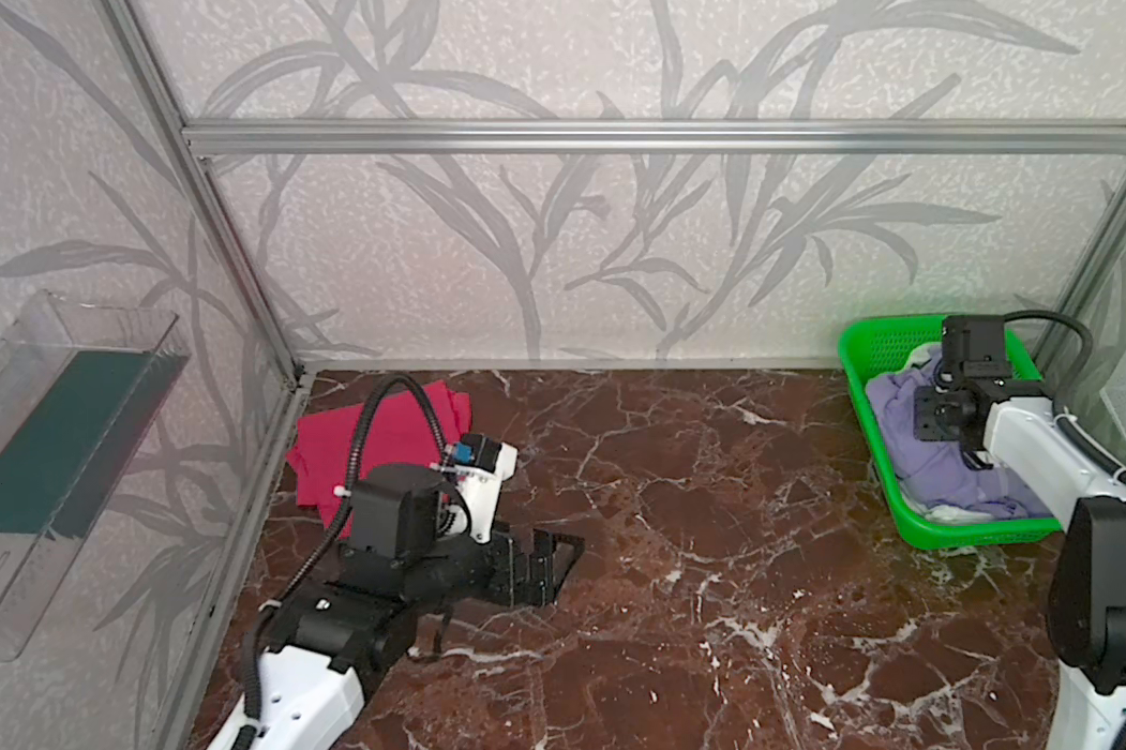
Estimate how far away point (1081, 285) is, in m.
1.140
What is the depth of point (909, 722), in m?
0.887
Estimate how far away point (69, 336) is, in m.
0.799
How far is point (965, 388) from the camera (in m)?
0.781
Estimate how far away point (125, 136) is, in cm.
89.4
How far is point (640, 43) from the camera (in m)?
0.911
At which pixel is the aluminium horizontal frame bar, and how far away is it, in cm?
(1056, 135), 96.8 cm
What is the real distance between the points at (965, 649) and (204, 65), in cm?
112.7
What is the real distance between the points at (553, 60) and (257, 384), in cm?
66.7
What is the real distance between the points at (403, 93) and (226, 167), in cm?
26.6
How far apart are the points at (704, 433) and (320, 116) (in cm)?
65.6
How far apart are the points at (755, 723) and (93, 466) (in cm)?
69.3
